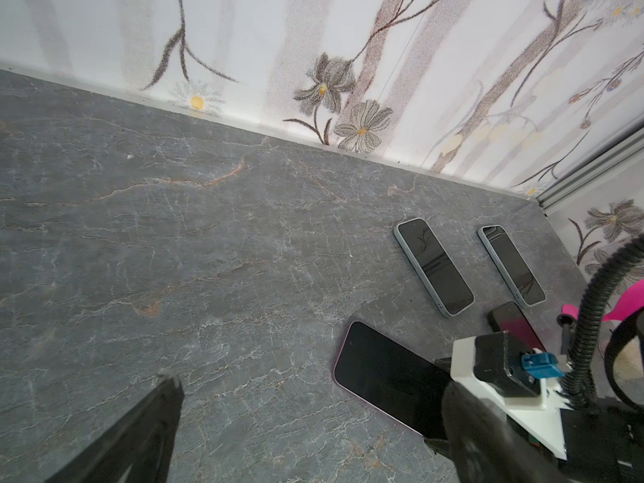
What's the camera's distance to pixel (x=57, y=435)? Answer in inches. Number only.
7.5
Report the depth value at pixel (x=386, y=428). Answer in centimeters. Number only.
28.8
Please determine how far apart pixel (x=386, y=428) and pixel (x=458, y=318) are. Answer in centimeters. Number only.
19.3
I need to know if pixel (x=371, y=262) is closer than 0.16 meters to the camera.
No.
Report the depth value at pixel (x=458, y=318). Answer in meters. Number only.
0.405
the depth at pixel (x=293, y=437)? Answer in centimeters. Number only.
25.0
